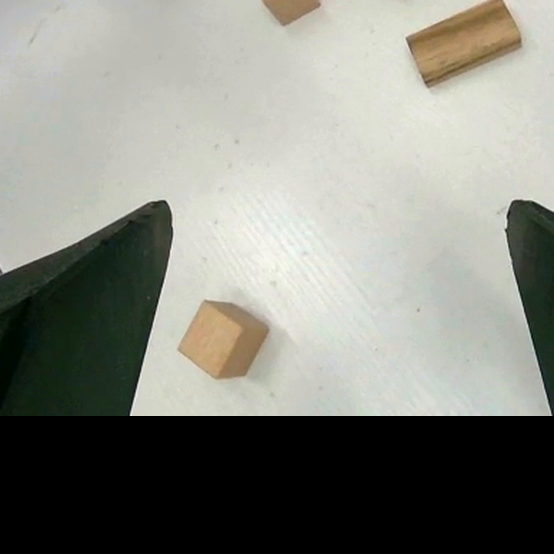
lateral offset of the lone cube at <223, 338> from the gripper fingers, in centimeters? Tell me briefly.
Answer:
Just about 6.3 cm left.
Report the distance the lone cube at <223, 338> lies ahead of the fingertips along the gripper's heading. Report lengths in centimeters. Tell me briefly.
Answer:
Roughly 2.1 cm.
